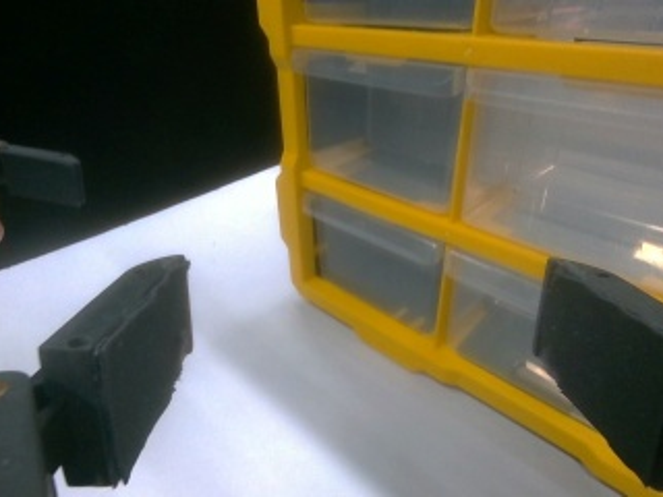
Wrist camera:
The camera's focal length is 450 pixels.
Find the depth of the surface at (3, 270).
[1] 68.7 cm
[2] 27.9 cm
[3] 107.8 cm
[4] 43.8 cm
4
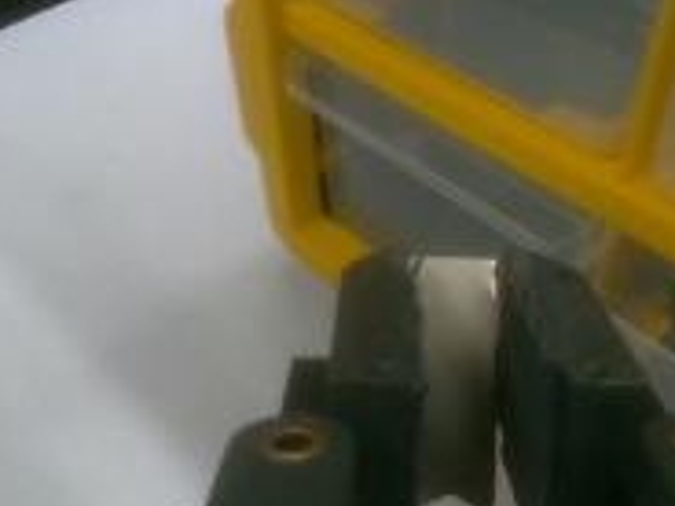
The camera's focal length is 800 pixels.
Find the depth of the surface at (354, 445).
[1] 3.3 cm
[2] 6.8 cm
2
